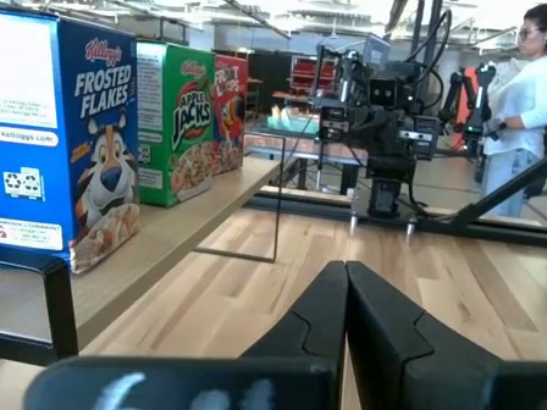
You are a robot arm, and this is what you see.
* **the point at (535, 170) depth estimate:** 66 centimeters
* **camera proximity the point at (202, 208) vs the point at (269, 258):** The point at (202, 208)
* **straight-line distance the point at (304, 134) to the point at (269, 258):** 138 centimeters
